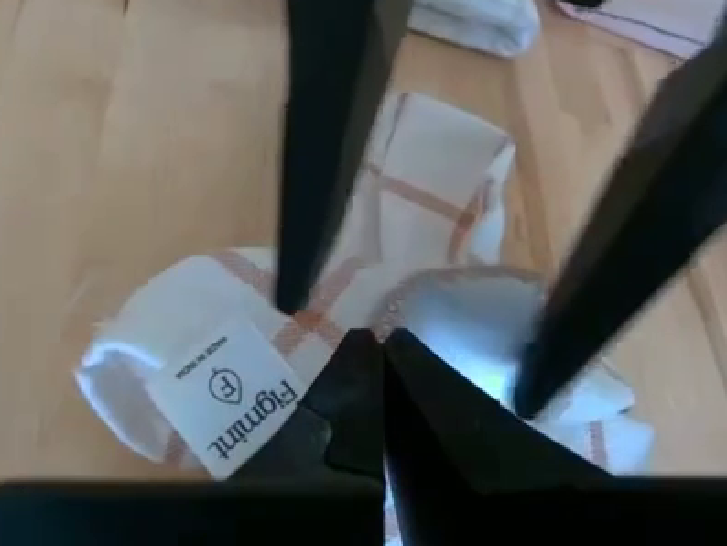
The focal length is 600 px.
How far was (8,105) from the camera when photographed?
233 millimetres

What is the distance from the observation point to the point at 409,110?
30.2 cm

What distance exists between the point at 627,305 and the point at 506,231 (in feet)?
0.755

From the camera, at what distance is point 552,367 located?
101 mm

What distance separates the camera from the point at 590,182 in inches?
14.51

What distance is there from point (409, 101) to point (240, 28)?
0.096 m

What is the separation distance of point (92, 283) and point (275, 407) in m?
0.136

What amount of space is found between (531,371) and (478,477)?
0.049m

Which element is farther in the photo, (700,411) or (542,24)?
(542,24)

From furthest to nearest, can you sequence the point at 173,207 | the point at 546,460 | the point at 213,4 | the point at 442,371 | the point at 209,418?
the point at 213,4 → the point at 173,207 → the point at 209,418 → the point at 442,371 → the point at 546,460

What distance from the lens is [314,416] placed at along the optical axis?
70 millimetres

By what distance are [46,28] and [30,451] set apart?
0.186 m

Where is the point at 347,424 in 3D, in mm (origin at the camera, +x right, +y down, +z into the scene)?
(-2, 17, 69)

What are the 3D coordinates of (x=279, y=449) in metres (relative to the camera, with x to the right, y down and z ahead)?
(-0.009, 0.019, 0.062)

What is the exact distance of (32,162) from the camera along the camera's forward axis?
0.228 m

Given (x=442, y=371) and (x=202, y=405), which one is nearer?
(x=442, y=371)

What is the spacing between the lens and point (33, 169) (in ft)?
0.744

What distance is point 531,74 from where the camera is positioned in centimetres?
39.0

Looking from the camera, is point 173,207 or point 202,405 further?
point 173,207

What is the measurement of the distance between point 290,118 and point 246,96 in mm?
203

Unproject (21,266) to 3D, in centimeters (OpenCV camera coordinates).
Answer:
(-12.8, -0.2, 21.0)

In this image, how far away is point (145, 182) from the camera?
0.245 meters

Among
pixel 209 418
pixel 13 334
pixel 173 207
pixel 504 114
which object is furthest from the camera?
pixel 504 114
